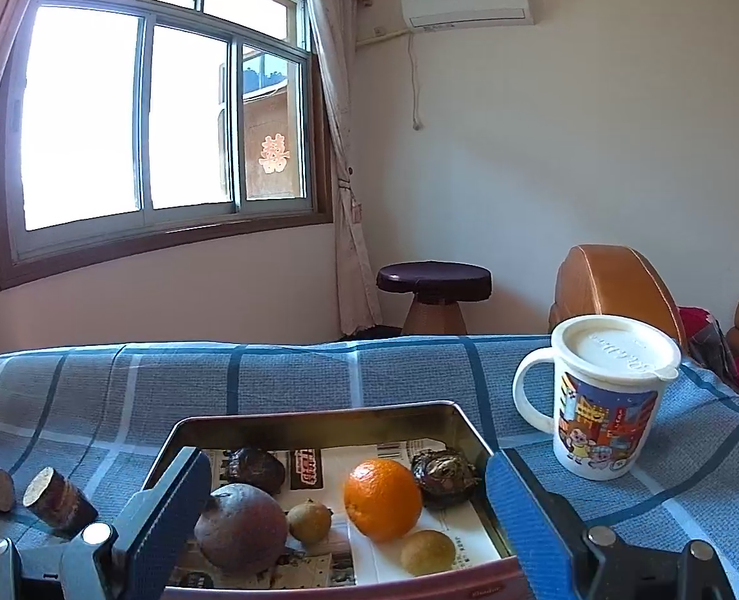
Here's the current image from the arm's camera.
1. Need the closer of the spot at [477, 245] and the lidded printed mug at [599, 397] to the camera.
lidded printed mug at [599, 397]
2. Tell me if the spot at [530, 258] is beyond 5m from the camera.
Nope.
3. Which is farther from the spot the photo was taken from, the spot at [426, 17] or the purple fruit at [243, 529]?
spot at [426, 17]
